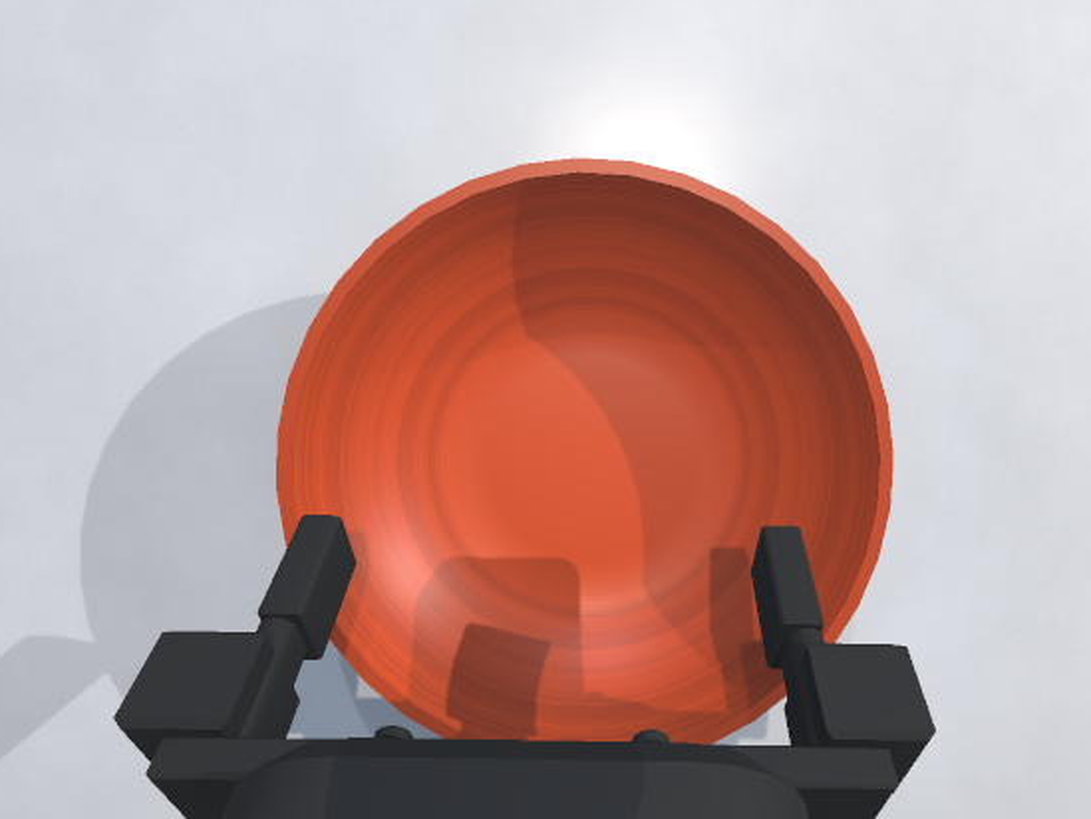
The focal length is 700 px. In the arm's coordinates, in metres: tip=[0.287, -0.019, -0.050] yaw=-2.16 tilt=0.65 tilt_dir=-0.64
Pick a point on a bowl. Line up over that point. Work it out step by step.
Bowl: at (583, 452)
Where the gripper would land if lowered straight down: (560, 511)
Offset right in the picture ≈ 0.005 m
Offset up in the picture ≈ 0.016 m
Picture right, in the arm's axes = (cos(yaw), sin(yaw)) = (cos(-2.16), sin(-2.16)) = (-0.556, -0.831)
Picture up, in the arm's axes = (-sin(yaw), cos(yaw)) = (0.831, -0.556)
Move = offset right · picture right + offset up · picture up = 0.005 · (-0.556, -0.831) + 0.016 · (0.831, -0.556) = (0.011, -0.013) m
New position = tip + move = (0.287, -0.019) + (0.011, -0.013) = (0.298, -0.032) m
Distance to move = √(0.011² + (-0.013)²) = 0.017 m
Lined up to begin with (within 0.02 m)? 0.017 < 0.02, so yes
